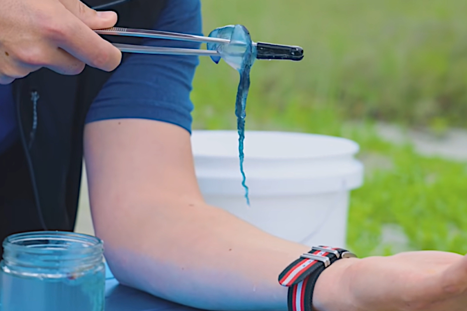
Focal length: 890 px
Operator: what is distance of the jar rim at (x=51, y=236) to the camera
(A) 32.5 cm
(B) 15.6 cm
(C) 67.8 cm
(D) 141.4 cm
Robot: (C)
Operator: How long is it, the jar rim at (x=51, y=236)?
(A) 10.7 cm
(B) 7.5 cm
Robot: (B)
